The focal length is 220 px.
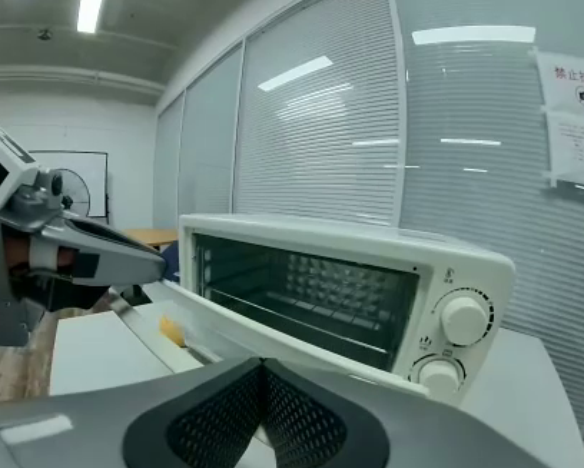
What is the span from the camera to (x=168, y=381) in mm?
64

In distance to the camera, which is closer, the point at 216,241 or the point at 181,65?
the point at 216,241

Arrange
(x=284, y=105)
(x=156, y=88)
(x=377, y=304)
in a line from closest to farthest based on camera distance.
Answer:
1. (x=377, y=304)
2. (x=284, y=105)
3. (x=156, y=88)

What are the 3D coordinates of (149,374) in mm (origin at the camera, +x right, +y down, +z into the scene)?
(-241, 240, 274)

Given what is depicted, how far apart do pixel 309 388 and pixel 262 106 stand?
1466mm

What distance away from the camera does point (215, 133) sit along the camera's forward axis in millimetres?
1607

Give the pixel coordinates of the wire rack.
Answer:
[324, 284]

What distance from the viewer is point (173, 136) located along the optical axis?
2.199m

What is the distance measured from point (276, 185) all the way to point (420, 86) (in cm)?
81.8

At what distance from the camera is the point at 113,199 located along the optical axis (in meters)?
2.405

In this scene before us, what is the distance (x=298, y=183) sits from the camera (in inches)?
43.45

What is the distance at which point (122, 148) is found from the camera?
2.421 metres

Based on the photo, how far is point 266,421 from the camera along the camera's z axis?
0.269ft

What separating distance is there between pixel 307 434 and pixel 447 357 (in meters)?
0.162

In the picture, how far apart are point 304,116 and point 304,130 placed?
0.079 m

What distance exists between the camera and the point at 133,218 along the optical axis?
262.8 centimetres

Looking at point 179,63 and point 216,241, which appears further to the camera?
point 179,63

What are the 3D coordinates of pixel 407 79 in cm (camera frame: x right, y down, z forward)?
(46.2, -60.9, 72.2)
